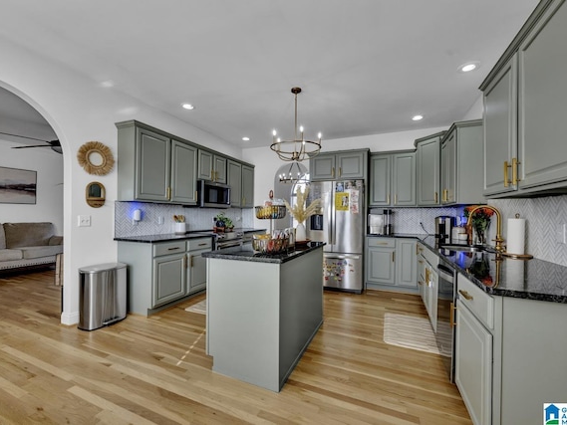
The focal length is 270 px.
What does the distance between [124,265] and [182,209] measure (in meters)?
1.47

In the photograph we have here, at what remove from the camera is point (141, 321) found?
3030 millimetres

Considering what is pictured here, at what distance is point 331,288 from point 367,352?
2.08 metres

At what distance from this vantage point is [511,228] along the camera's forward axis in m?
2.25

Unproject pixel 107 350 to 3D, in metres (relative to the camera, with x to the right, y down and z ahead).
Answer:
(-1.55, 1.22, 2.37)

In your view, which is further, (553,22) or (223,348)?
(223,348)

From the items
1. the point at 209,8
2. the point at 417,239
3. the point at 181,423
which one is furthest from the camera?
the point at 417,239

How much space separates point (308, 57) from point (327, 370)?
2.74m

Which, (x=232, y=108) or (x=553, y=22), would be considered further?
(x=232, y=108)

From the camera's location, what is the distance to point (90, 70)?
9.46 ft

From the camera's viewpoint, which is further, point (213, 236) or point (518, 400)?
point (213, 236)

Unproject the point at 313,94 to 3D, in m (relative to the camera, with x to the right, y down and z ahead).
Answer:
(0.36, -1.45, 3.33)

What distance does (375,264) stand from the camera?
14.6ft

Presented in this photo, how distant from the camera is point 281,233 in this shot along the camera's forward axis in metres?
2.20

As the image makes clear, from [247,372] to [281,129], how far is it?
3788mm

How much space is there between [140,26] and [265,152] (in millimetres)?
3800

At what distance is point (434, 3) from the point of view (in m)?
1.90

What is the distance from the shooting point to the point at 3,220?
5.34 m

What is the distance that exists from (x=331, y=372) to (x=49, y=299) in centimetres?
395

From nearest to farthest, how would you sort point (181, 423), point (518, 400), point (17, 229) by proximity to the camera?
point (518, 400), point (181, 423), point (17, 229)

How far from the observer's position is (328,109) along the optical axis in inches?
150

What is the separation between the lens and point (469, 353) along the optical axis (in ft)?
5.09

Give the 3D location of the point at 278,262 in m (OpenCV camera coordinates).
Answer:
(-0.03, 0.34, 1.84)
